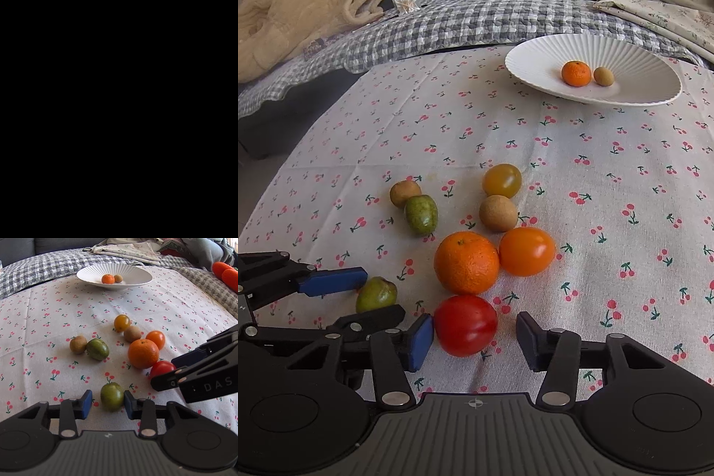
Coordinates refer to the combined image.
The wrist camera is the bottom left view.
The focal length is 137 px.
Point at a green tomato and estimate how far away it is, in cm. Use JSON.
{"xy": [112, 396], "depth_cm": 13.7}
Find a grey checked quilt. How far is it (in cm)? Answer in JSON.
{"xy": [27, 274], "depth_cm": 35.7}
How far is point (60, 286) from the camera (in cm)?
34.9
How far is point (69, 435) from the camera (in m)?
0.059
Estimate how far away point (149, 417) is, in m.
0.075
